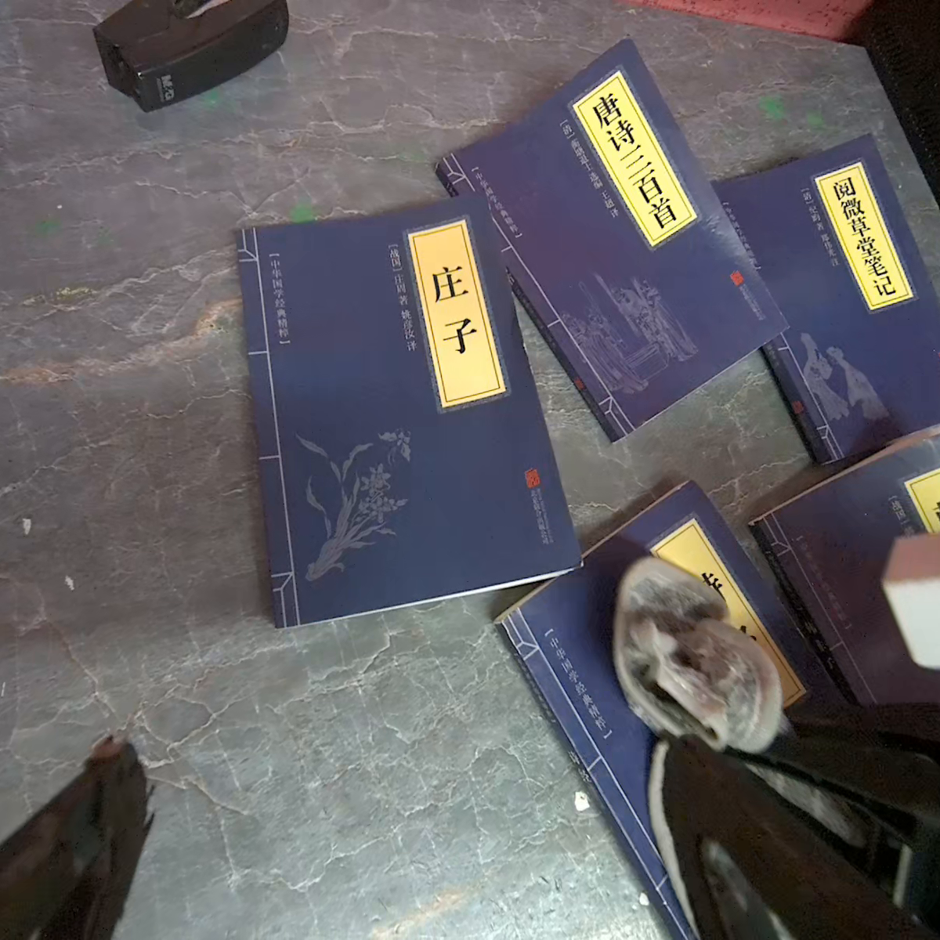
Looking at this image, would you say the black stapler near column 173, row 50 sits within 20 cm of the gripper's fingertips in a direct line?
Answer:
No.
Is the end effector's horizontal position to the right of the yellow title label near column 612, row 119?
Answer:
No.
